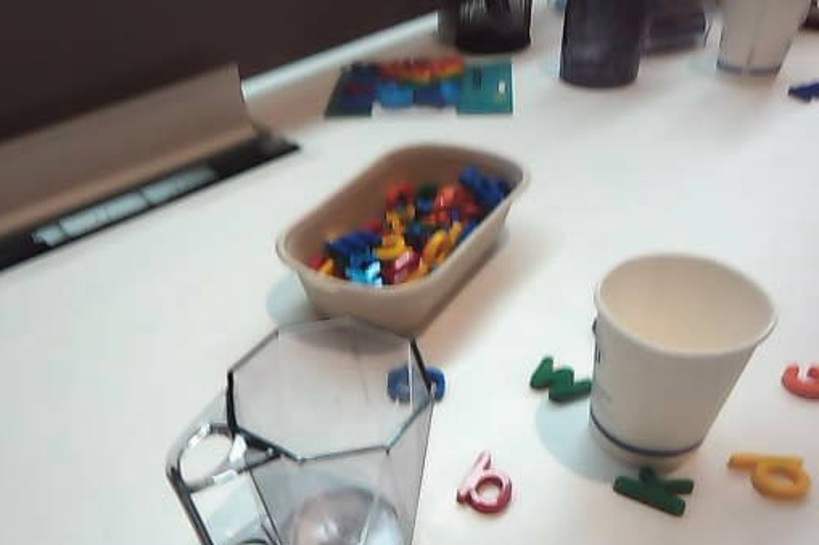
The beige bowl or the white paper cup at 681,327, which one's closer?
The white paper cup.
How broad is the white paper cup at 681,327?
Approximately 64 mm.
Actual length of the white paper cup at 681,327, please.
Approximately 100 mm.
